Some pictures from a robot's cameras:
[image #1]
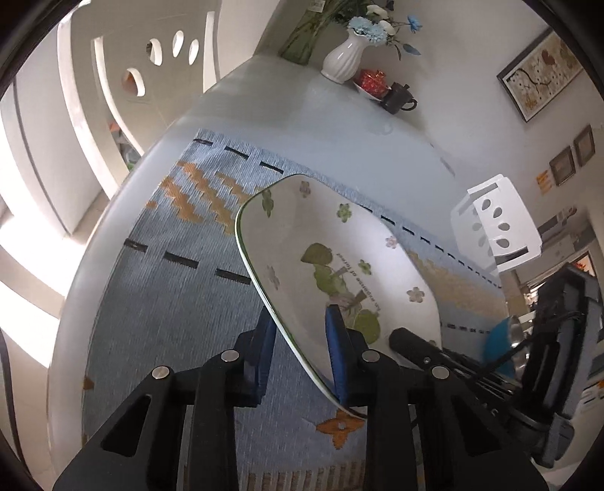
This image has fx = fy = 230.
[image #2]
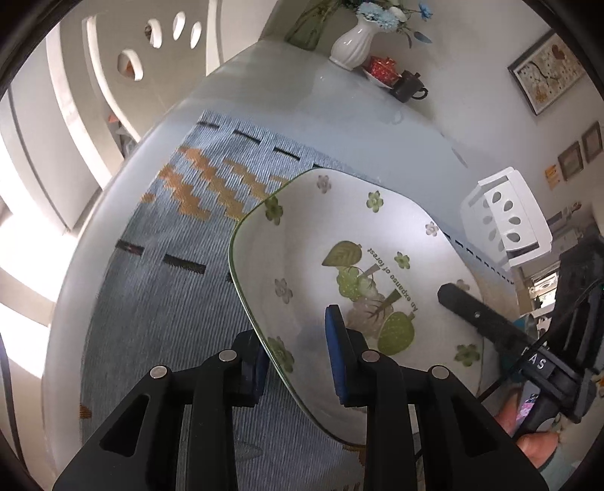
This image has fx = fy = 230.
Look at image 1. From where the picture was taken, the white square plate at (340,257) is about 8 inches away.
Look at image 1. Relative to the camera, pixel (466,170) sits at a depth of 31 inches.
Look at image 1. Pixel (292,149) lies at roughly 10 inches from the camera.
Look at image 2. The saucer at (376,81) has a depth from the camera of 19 inches.
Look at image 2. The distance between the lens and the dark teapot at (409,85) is 20 inches.
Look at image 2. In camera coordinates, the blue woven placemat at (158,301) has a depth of 4 inches.
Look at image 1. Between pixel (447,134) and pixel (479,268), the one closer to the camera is pixel (479,268).
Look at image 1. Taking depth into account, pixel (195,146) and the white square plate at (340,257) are 7 inches apart.
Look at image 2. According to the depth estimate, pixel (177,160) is 6 inches from the camera.
